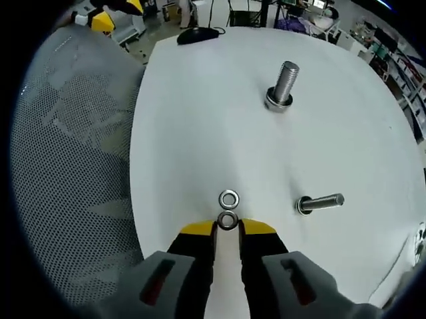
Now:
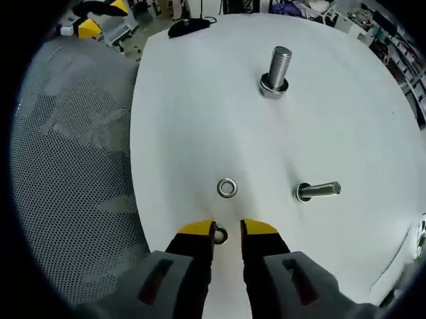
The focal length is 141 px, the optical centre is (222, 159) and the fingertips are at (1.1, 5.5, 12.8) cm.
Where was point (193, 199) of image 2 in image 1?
[192, 208]
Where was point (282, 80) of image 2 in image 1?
[287, 95]
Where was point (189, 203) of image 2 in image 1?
[188, 212]
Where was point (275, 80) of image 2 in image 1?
[281, 94]
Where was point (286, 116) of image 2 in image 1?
[289, 130]
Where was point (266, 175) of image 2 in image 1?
[268, 187]
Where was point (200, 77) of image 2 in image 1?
[206, 86]
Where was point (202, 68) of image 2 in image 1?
[209, 77]
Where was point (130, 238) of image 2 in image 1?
[121, 244]
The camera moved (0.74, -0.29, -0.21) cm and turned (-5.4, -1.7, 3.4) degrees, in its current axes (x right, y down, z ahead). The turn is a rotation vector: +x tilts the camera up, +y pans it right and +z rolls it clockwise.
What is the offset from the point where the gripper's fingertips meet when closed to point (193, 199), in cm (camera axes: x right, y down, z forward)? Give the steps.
Same point in image 1: (192, 208)
Lens distortion: small
With the camera's turn undone = (192, 208) rotated by (5.4, 1.7, -3.4) degrees = (200, 195)
Shift in x = 200 − 193 = 7 px, too small to triangulate
Estimated depth ≈ 13.5 cm
Right of the camera ≈ -2.9 cm
Down from the camera ≈ 4.0 cm
Offset = (right, down, depth) − fingertips = (-2.9, 4.0, 13.5) − (1.1, 5.5, 12.8) = (-4.0, -1.5, 0.7) cm
Between the fingers? maybe
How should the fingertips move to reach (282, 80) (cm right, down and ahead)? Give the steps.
Same point in image 1: (287, 95)
Lens distortion: too large to triangulate
Estimated depth ≈ 13.5 cm
Right of the camera ≈ 6.9 cm
Down from the camera ≈ -9.1 cm
Offset = (right, down, depth) − fingertips = (6.9, -9.1, 13.5) − (1.1, 5.5, 12.8) = (5.8, -14.6, 0.7) cm
Between the fingers? no
